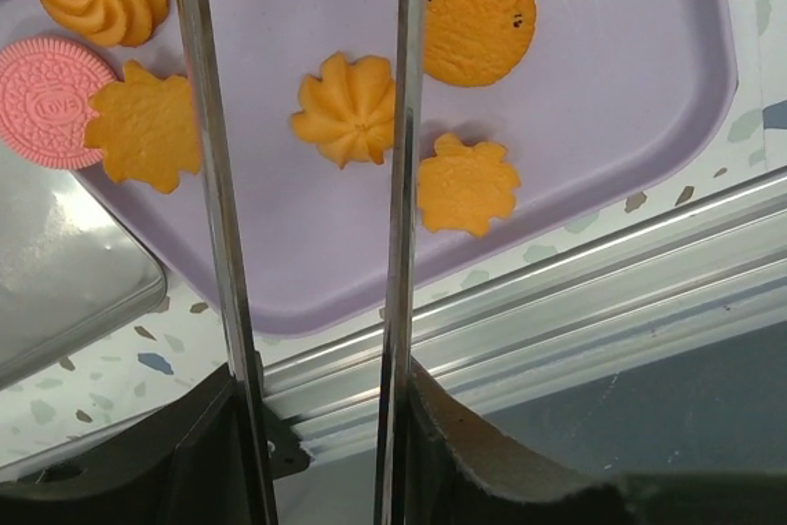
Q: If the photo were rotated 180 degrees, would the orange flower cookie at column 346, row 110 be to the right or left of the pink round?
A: Left.
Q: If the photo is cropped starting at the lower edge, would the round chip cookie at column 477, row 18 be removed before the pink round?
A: No.
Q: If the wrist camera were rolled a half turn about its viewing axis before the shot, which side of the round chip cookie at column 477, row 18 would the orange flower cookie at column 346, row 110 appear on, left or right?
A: Right.
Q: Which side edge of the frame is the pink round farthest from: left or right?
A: Right.
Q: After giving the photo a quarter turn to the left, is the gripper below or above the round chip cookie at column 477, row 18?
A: Below.
